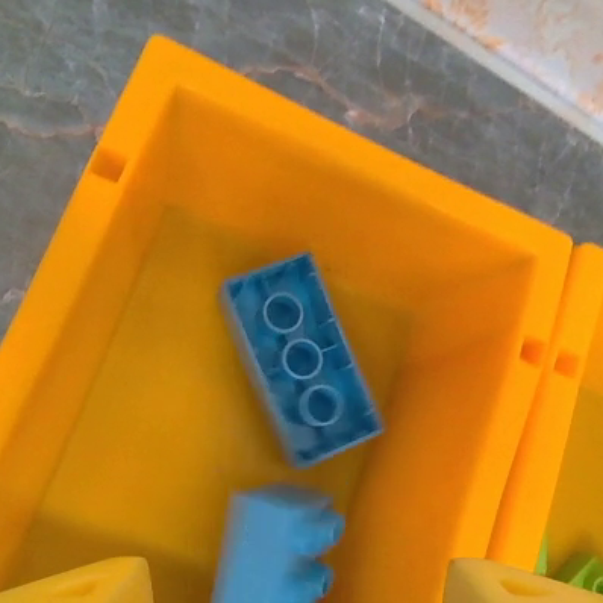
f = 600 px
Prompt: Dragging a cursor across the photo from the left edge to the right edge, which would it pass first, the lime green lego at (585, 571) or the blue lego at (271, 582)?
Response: the blue lego

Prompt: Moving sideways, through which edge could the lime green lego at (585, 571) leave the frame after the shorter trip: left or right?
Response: right

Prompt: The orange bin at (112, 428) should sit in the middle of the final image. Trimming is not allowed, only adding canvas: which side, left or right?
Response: left

